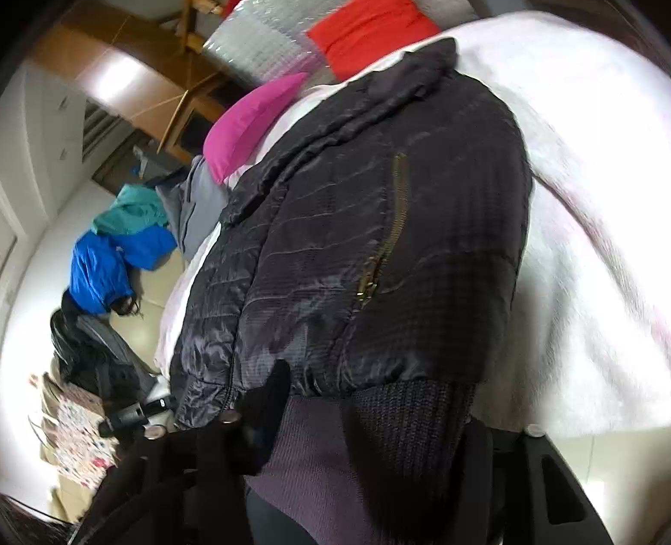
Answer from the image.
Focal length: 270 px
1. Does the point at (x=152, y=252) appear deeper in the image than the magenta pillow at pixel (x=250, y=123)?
yes
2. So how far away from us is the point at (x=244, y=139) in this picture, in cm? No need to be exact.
66cm
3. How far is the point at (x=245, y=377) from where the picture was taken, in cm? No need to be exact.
18cm
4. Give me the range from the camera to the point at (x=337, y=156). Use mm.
270mm
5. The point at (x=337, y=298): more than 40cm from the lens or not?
no
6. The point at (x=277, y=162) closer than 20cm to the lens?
no
